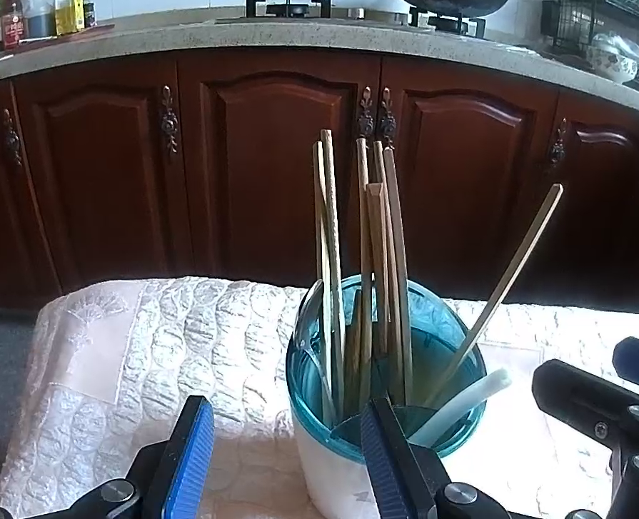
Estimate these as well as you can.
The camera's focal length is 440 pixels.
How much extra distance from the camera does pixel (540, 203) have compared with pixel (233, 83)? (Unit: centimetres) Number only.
14.5
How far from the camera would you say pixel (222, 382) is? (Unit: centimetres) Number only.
35.6
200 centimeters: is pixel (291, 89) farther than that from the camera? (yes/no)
No.
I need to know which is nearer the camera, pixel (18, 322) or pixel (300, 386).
pixel (300, 386)
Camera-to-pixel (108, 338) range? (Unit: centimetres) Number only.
35.9
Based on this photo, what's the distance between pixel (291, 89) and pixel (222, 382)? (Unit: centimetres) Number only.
64.6
